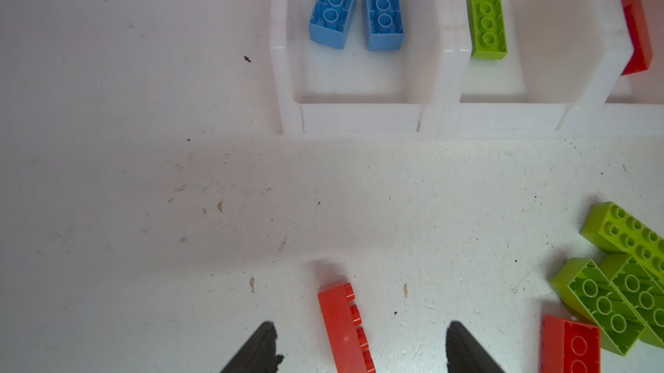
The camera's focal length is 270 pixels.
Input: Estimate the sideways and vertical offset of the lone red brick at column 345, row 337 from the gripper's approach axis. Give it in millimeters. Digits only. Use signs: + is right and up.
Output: -9, -82
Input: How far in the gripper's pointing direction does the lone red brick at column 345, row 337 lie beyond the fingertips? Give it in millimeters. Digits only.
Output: 60
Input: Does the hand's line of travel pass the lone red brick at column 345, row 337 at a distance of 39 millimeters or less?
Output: no
